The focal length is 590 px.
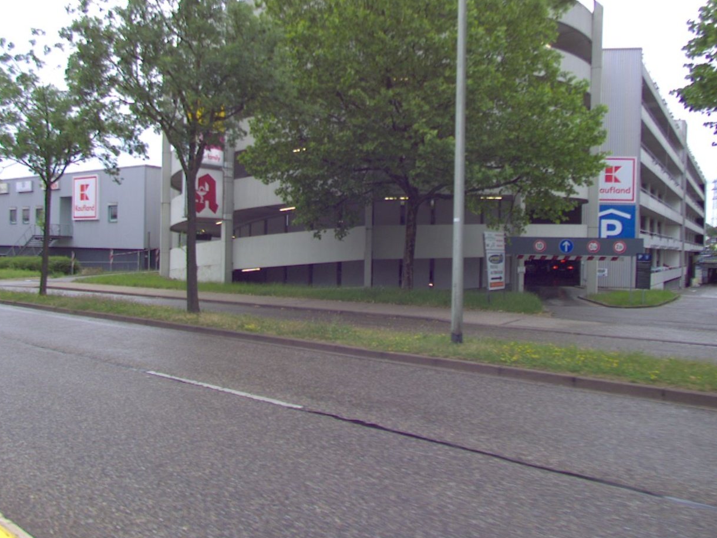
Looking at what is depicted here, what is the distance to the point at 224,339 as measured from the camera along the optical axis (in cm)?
1173

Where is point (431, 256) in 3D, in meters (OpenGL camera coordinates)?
(3.29, 0.58, -27.01)

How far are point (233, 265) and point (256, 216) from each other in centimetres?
378

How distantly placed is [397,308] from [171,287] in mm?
13614

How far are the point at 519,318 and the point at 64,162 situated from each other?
16.2 meters

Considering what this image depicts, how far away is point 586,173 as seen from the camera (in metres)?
18.0

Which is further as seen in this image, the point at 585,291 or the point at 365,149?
the point at 585,291

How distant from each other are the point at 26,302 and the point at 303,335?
12412mm

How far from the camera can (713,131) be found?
63.0ft

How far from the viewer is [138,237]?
48.9 m

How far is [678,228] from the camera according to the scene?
2721 inches

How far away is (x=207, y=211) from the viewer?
27492 mm

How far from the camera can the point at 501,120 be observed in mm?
20459

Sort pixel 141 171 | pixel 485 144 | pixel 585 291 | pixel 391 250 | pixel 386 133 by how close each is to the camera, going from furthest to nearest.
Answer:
pixel 141 171 > pixel 585 291 > pixel 391 250 > pixel 386 133 > pixel 485 144

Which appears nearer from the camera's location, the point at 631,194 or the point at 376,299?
the point at 376,299

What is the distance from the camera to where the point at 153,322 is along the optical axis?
1367cm

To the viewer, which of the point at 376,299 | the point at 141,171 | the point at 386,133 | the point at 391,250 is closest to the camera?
the point at 386,133

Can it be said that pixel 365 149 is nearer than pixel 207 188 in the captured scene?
Yes

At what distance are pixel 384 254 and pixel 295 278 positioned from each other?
732cm

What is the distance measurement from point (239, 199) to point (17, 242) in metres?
43.1

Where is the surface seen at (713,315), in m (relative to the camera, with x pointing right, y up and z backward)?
(10.39, -1.30, -17.80)

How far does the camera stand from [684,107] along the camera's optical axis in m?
17.4

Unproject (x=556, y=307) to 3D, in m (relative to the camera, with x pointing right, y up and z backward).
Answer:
(6.84, -1.29, -20.77)
